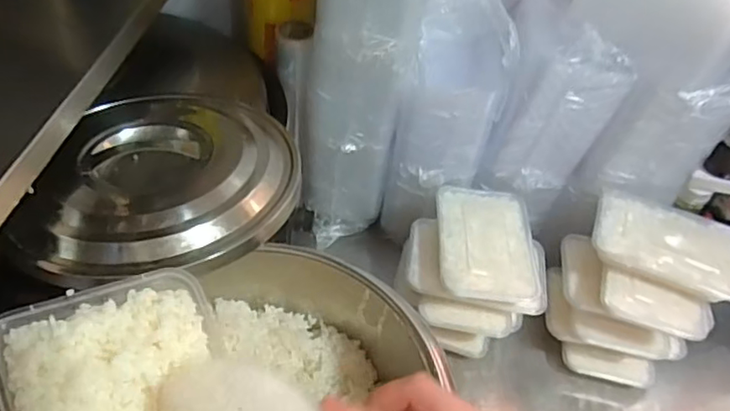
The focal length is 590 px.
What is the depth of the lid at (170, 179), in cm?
51.0
